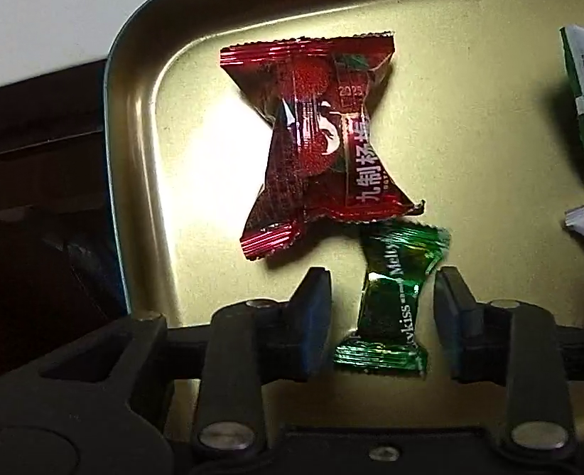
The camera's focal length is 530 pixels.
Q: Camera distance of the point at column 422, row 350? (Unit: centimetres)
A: Close to 18.0 centimetres.
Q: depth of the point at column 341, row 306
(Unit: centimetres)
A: Its depth is about 19.8 centimetres.
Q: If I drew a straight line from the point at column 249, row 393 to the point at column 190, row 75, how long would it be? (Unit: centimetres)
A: roughly 16.4 centimetres
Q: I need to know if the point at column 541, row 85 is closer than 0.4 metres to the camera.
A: yep
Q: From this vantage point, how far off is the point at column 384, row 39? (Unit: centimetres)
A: Maybe 18.3 centimetres.
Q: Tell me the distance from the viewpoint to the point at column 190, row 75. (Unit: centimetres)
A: The depth is 21.0 centimetres.
